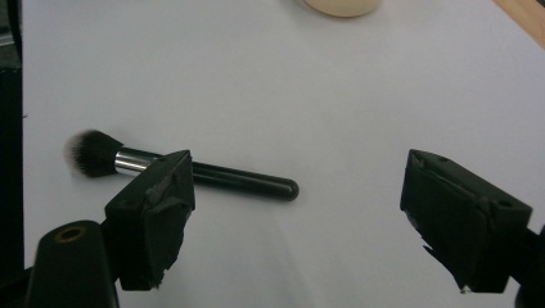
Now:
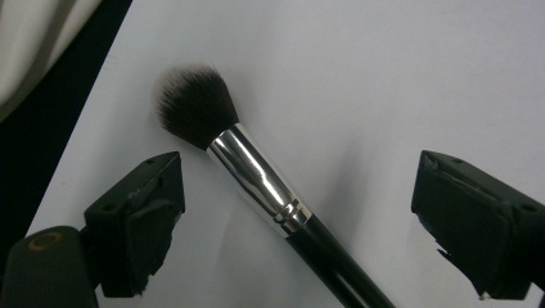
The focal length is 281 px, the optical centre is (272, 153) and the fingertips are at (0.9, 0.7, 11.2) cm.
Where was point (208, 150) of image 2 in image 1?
[118, 169]
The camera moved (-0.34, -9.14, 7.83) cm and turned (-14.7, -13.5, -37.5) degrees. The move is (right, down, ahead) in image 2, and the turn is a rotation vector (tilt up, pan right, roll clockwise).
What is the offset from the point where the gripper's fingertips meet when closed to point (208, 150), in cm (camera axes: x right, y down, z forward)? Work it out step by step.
In image 1: (118, 169)
Lens distortion: small
Without the rotation = (118, 169) rotated by (14.7, 13.5, 37.5) degrees = (229, 28)
Shift in y = 28 − 150 = -122 px
Pixels from centre = 28 − 153 = -125 px
Depth = (focal length × move down − pixels from centre × move ahead) / shift = (281 × (-9.14) − (-125) × 7.83) / (-122) = (-2568.34 − (-978.75)) / (-122) = -1589.59 / (-122) = 13.0 cm
Right of the camera = (x − centre x) × depth / focal length = (208 − 272) × 13.0 / 281 = -3.0 cm
Down from the camera = (y − centre y) × depth / focal length = (150 − 153) × 13.0 / 281 = -0.1 cm
From the fingertips = (right, down, depth) − fingertips = (-3.0, -0.1, 13.0) − (0.9, 0.7, 11.2) = (-3.9, -0.8, 1.8) cm
Is that point where the fingertips would close? no
